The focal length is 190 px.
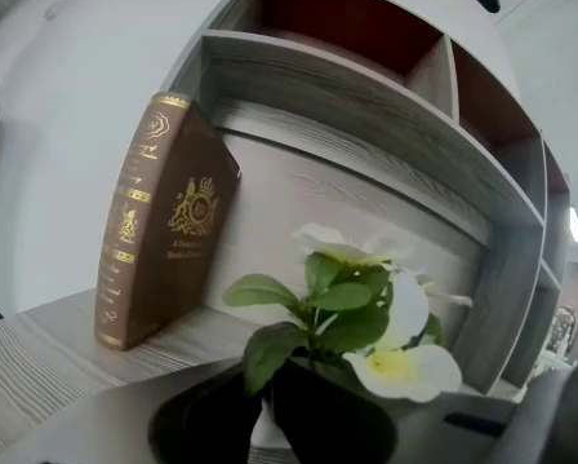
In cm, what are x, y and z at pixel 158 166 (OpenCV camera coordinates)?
(-9.4, -5.2, 12.4)

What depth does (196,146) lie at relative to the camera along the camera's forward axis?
15.7cm

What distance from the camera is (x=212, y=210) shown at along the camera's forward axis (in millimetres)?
228

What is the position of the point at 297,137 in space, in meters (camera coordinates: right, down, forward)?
(0.014, -0.142, 0.287)

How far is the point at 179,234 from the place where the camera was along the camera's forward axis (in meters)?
0.172

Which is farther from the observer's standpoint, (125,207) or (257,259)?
(257,259)

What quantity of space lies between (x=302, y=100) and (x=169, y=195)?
21.6 cm

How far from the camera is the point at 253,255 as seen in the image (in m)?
0.286

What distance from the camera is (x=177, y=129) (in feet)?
0.419

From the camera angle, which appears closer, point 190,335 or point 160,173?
point 160,173

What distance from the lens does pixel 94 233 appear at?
25.9 centimetres

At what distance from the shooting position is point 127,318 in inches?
4.58

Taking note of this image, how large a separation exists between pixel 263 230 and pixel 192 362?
0.651 feet

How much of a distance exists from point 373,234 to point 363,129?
0.160 meters

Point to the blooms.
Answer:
[407, 310]

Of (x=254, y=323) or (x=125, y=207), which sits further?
(x=254, y=323)

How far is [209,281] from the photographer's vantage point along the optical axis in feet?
0.904

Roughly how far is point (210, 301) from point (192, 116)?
25.0cm
